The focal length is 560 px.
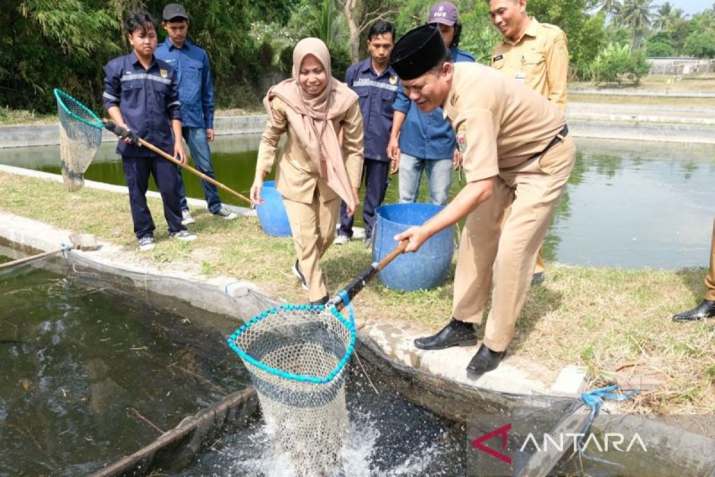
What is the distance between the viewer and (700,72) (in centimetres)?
4359

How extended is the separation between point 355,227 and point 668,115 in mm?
15999

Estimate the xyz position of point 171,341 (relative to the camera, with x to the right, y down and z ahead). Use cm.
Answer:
(-115, 64, 346)

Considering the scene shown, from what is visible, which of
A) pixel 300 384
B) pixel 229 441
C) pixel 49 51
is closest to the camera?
pixel 300 384

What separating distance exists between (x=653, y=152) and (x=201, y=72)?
35.7 ft

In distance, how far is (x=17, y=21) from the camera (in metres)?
14.0

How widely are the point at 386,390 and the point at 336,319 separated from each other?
2.12 ft

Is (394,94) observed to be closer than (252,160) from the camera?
Yes

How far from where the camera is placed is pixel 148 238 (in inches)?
182

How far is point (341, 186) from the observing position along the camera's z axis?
137 inches

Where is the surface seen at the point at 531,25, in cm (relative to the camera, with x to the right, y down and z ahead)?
(105, -129, 340)

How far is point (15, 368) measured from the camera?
3117 mm

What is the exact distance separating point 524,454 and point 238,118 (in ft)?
47.2

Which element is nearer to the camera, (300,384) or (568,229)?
(300,384)

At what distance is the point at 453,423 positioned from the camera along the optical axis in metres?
2.64

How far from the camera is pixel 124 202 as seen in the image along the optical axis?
6031 mm

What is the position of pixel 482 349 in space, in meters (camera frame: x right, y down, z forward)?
(0.61, 0.55, 2.76)

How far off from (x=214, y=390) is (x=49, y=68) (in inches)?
598

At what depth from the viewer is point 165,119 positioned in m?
4.61

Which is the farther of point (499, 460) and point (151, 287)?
point (151, 287)

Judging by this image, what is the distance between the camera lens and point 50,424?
8.62ft

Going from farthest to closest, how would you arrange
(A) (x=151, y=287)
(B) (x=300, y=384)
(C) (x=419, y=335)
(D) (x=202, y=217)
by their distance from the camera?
(D) (x=202, y=217) → (A) (x=151, y=287) → (C) (x=419, y=335) → (B) (x=300, y=384)

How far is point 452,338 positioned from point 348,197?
1.10 meters
